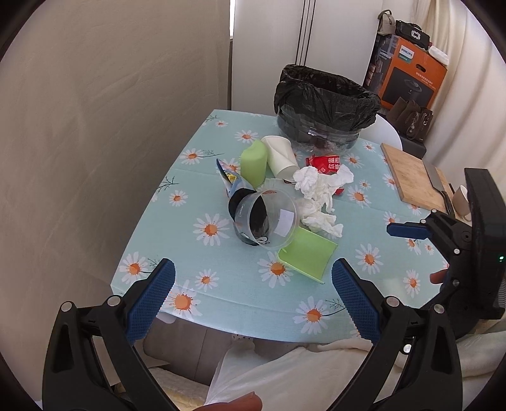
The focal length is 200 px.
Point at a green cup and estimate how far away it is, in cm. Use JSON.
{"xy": [253, 163], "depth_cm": 34.5}
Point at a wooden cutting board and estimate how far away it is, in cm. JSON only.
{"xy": [411, 175], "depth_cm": 45.6}
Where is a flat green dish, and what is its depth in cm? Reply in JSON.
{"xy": [307, 253], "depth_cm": 30.2}
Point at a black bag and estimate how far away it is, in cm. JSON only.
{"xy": [326, 107], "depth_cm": 34.1}
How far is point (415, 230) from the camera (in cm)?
16.5
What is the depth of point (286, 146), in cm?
41.3
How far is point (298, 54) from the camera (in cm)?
103.5
